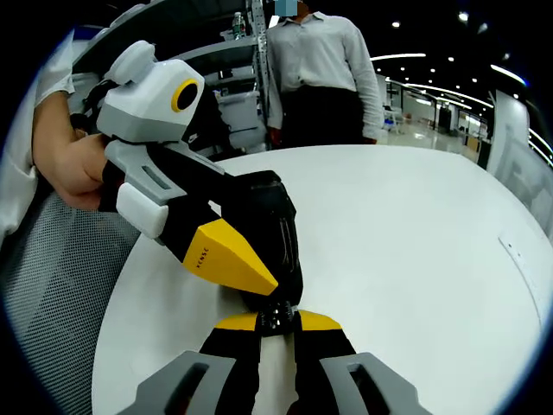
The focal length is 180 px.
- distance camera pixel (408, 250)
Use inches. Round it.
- 7 in
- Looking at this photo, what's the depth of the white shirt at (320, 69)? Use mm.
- 492 mm
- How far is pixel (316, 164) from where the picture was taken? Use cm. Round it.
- 39 cm
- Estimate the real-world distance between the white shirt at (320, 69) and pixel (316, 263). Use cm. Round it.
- 68 cm
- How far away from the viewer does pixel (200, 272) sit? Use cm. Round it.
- 9 cm
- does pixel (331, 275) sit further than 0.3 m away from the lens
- No
